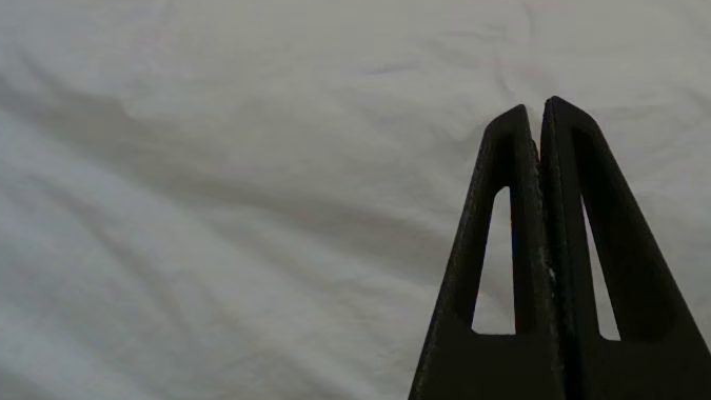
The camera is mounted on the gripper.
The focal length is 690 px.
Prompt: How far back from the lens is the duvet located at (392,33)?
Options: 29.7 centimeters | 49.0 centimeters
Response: 49.0 centimeters

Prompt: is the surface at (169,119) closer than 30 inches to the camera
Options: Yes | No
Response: Yes

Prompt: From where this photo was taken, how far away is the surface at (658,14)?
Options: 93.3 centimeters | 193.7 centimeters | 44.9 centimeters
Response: 44.9 centimeters

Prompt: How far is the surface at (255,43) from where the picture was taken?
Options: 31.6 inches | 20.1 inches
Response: 20.1 inches

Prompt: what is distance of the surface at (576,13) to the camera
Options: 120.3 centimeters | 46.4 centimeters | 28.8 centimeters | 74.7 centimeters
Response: 46.4 centimeters

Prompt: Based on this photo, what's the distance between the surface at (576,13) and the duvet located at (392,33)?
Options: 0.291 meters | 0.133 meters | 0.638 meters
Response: 0.133 meters

